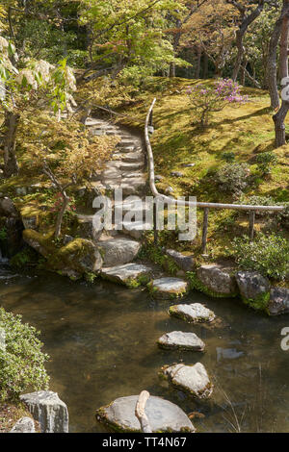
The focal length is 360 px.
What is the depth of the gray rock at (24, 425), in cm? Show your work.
Opposite edges: (9, 431), (35, 431)
Real span ≈ 30.5 cm
Apparent span = 35 - 9 = 26 px
Distance from the camera = focal length × real span / apparent span = 360 × 30.5 / 26 = 422.3 cm
